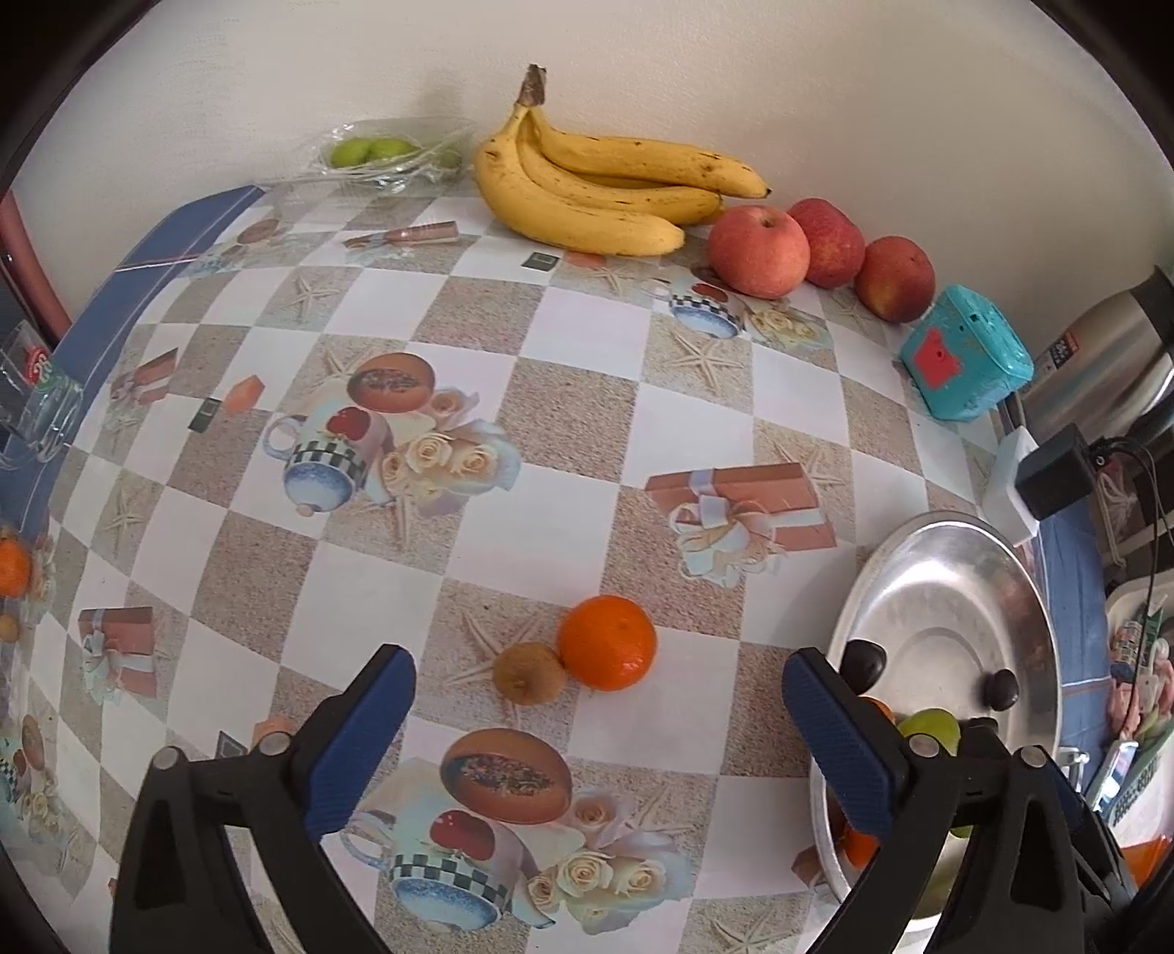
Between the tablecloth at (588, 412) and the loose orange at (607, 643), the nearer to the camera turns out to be the loose orange.
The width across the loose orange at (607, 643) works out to four centimetres.
